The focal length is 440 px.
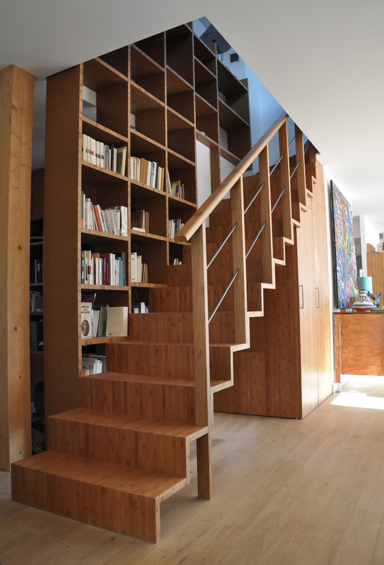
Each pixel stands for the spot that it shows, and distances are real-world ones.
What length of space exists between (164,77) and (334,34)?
1.86 metres

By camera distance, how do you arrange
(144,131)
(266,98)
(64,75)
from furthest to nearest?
1. (266,98)
2. (144,131)
3. (64,75)

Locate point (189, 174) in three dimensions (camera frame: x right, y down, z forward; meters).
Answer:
(-0.03, -1.13, 4.67)

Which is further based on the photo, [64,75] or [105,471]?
[64,75]

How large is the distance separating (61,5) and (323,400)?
4.08 meters

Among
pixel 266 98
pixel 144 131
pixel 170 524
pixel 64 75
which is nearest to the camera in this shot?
pixel 170 524

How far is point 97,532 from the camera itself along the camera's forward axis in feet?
6.61

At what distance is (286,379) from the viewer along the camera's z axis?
3912 mm

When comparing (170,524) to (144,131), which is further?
(144,131)

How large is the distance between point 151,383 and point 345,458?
1.39 m

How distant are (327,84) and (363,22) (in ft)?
2.41

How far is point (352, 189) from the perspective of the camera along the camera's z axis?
21.6 feet

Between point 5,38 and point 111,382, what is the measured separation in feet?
7.17

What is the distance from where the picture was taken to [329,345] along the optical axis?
4.97 m

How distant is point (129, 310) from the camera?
346cm

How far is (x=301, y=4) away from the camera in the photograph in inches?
99.9

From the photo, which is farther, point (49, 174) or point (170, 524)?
point (49, 174)

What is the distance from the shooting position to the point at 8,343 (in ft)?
9.27

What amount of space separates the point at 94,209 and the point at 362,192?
486cm

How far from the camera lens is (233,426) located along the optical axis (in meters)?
3.71

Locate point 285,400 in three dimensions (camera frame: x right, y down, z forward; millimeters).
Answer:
(821, 1037, 3916)

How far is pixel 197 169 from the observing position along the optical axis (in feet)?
16.4

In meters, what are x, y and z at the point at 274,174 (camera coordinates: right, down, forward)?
(0.94, -1.23, 5.04)
